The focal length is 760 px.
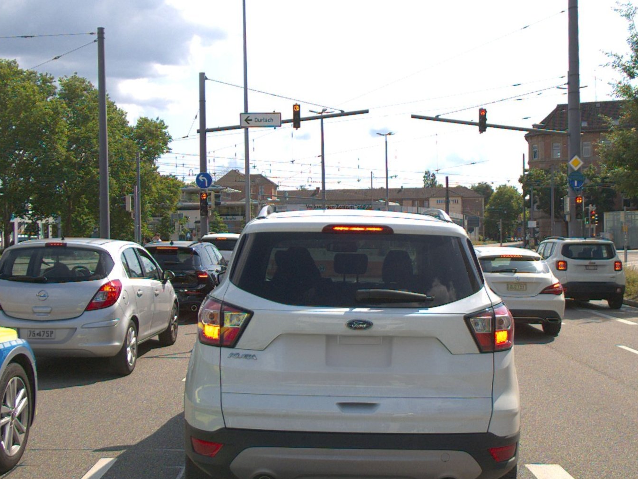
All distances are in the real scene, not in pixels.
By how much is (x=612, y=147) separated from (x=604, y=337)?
10024 millimetres

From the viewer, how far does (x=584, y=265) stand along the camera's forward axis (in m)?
17.9

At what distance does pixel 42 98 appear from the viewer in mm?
77455

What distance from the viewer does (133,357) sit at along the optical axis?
8661 mm

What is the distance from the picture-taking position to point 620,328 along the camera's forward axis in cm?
1386

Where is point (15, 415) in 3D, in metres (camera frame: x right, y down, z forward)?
(-1.97, 1.09, 4.98)

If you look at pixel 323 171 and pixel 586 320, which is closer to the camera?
pixel 586 320

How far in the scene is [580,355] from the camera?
34.5ft

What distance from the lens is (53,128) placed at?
77639 mm

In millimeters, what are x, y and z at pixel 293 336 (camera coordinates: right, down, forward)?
(-119, 438, 3613)

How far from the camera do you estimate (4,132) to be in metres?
79.2

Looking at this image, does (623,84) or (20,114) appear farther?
(20,114)

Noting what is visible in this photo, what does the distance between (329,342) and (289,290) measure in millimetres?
327

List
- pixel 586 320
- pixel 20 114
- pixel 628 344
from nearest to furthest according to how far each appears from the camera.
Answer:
pixel 628 344 < pixel 586 320 < pixel 20 114

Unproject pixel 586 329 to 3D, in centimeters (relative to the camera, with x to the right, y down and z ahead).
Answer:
(478, 153, 1358)

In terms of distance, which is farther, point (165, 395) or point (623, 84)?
point (623, 84)

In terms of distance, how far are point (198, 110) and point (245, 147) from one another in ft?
24.0

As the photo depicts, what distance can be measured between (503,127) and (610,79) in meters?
7.72

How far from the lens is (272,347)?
3.63 m

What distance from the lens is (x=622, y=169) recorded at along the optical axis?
21399 mm

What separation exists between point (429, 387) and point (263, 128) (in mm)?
24868

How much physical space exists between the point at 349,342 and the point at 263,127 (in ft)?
81.1

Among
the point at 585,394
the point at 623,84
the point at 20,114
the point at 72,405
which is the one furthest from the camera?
the point at 20,114
